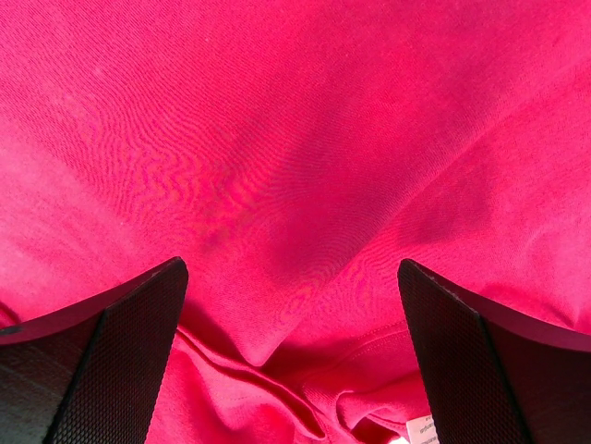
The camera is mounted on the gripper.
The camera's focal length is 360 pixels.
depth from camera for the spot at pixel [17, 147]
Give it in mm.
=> 139 mm
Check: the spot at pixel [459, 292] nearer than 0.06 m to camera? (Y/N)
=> N
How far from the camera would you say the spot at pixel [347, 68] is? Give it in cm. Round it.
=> 12 cm
